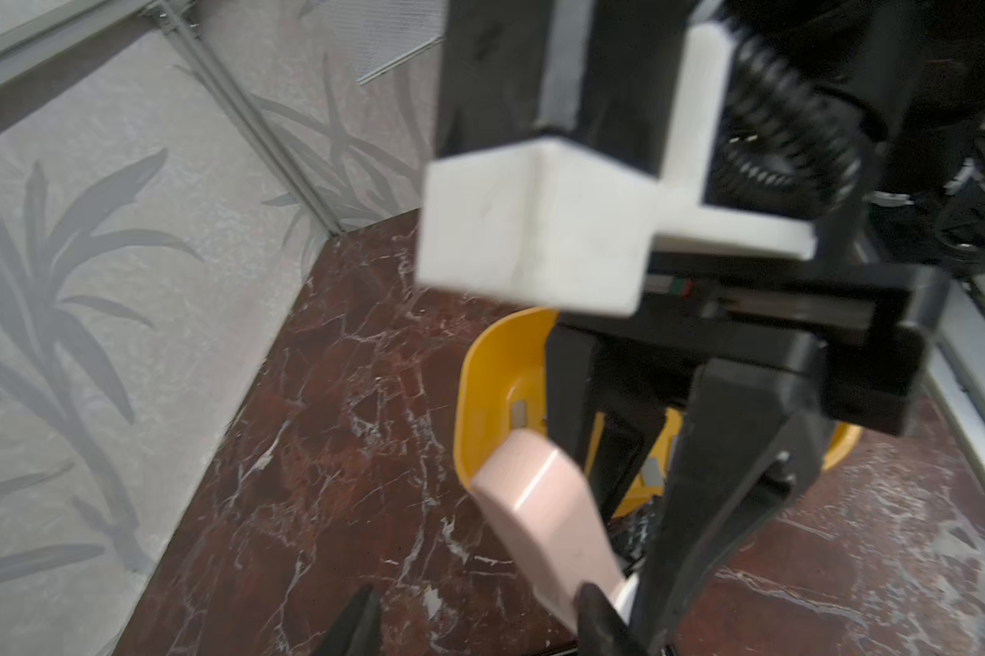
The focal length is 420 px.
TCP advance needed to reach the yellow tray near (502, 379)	28.2 cm
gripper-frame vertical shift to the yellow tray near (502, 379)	Down by 9.5 cm
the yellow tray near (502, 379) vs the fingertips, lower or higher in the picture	Higher
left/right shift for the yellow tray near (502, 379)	Right by 2.7 cm
